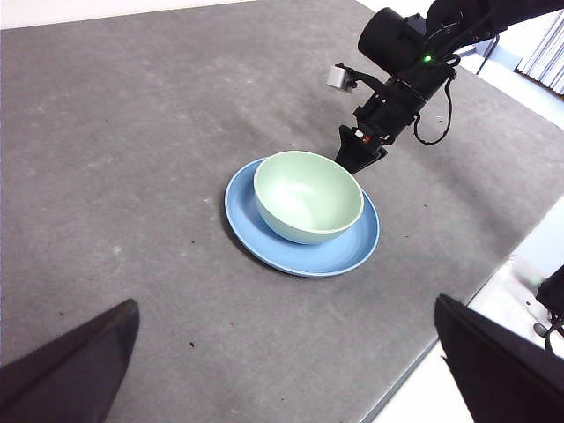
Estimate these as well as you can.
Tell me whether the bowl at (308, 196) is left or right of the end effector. Going by the photo, right.
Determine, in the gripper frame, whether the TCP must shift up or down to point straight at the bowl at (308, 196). To aim directly at the bowl at (308, 196), the end effector must shift, in its own frame, down.
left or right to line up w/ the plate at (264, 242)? Left for the plate at (264, 242).
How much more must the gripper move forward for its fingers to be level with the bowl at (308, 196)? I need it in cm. Around 41 centimeters forward.
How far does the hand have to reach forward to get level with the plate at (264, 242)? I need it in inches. That'd be 13 inches.
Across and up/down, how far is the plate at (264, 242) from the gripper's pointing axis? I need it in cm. Move the gripper 3 centimeters left and 13 centimeters down.
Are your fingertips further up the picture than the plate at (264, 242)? No.
